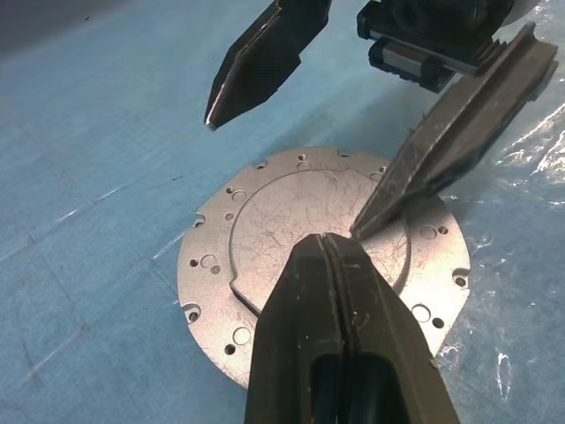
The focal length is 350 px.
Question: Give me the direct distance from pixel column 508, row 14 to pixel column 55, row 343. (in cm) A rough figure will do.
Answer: About 22 centimetres, straight-line.

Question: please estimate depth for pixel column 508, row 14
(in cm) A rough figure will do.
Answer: Approximately 12 centimetres.

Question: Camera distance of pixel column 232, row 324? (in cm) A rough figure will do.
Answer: Its depth is about 11 centimetres.

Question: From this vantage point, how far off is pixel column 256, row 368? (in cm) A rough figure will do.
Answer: I'd say 6 centimetres.

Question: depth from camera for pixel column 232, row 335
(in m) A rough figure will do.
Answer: 0.10 metres.

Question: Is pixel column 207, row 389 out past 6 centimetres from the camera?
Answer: Yes.

